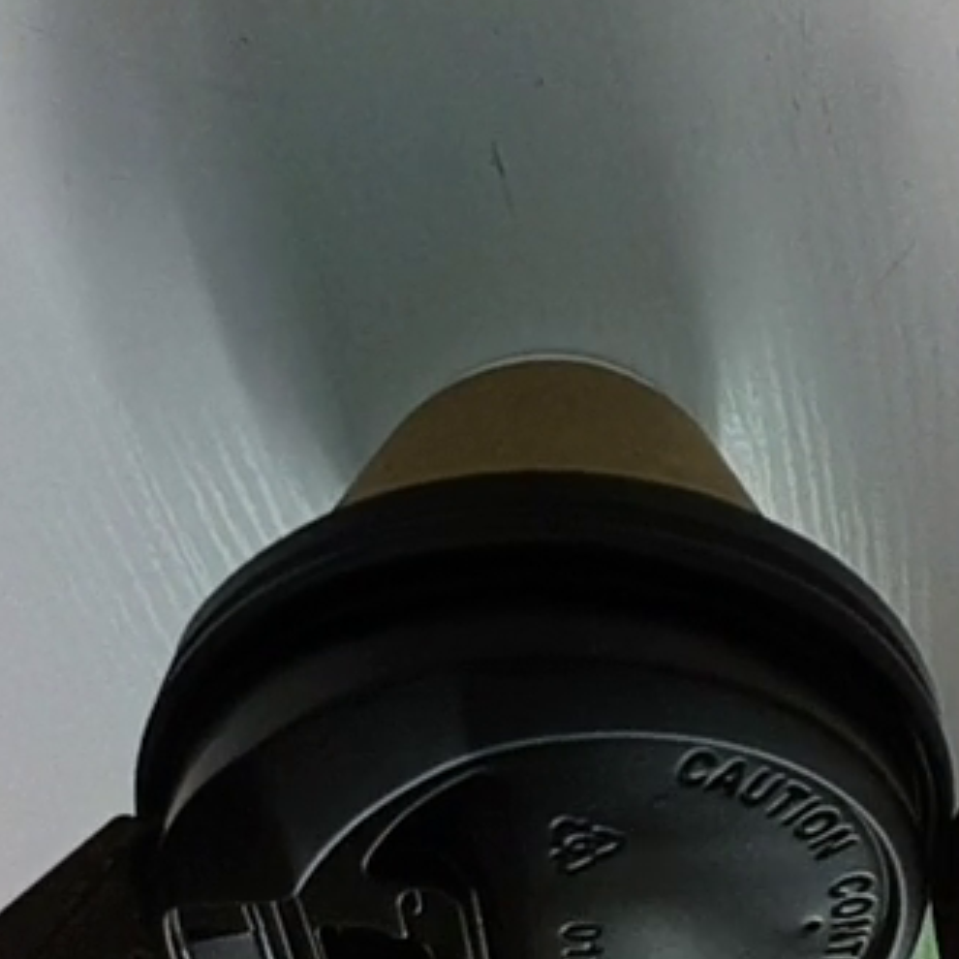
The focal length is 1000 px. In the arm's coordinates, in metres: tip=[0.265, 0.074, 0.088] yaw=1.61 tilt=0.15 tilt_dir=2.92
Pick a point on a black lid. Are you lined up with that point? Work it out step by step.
Black lid: pixel (536, 765)
Going straight down, the gripper lands at: (557, 878)
Error right in the image: about -0.002 m
Error up in the image: about 0.025 m
Image right, in the arm's axes = (cos(yaw), sin(yaw)) = (cos(1.61), sin(1.61)) = (-0.039, 0.999)
Image up, in the arm's axes = (-sin(yaw), cos(yaw)) = (-0.999, -0.039)
Move = error right * image right + error up * image up = -0.002 * (-0.039, 0.999) + 0.025 * (-0.999, -0.039) = (-0.025, -0.003) m
Target = tip + move = (0.265, 0.074) + (-0.025, -0.003) = (0.240, 0.071) m
Length of the move = sqrt((-0.025)^2 + (-0.003)^2) = 0.025 m
Lined up (within 0.02 m)? 0.025 >= 0.02, so no
